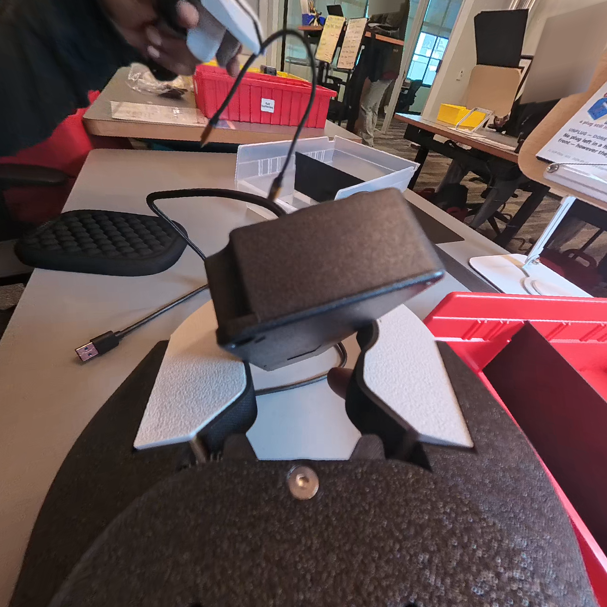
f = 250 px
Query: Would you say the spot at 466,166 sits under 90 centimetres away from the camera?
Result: No.
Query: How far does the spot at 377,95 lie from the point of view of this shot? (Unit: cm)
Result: About 320.9 centimetres.
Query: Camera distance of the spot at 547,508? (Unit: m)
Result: About 0.049 metres.
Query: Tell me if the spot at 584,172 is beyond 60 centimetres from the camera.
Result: No.
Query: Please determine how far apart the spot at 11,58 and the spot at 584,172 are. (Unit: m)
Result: About 0.647 metres.
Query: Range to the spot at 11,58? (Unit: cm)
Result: About 25.2 centimetres.
